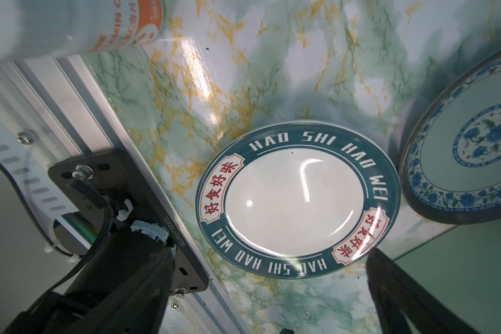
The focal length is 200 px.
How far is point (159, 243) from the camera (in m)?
0.197
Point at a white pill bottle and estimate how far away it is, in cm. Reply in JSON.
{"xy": [35, 19], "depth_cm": 5.8}
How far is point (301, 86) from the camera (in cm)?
14.8
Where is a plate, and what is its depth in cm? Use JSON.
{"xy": [299, 191], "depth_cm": 19.2}
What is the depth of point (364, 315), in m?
0.314
